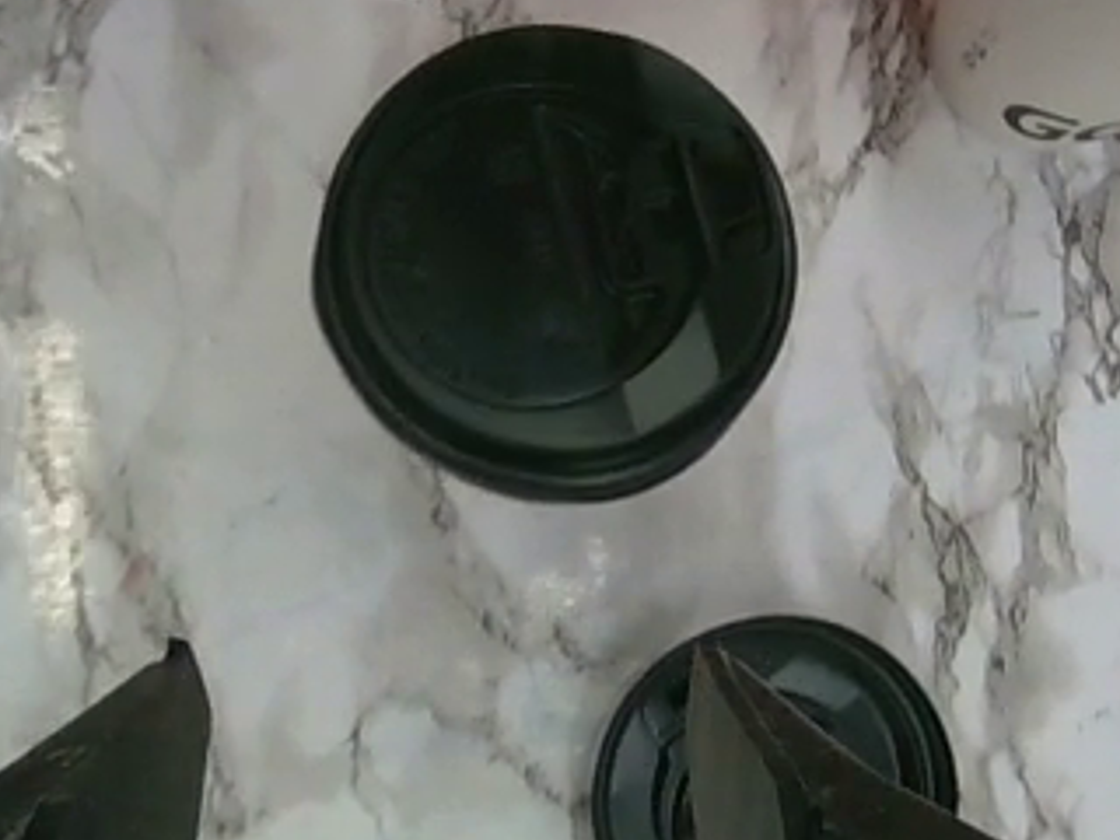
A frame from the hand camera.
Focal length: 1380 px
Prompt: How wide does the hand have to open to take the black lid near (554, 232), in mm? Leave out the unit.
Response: 87

